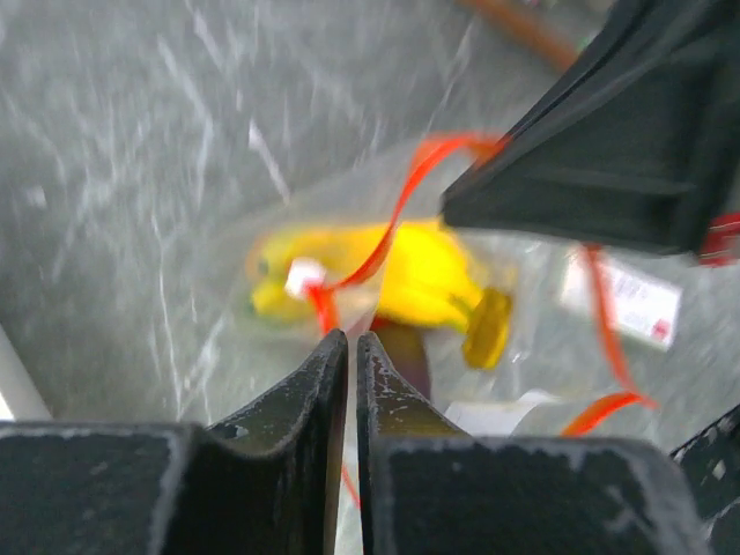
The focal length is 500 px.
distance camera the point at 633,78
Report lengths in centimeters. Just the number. 14.0
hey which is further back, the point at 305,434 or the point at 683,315 point at 683,315
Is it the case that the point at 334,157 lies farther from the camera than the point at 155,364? Yes.
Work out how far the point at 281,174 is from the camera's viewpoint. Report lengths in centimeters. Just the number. 43.8
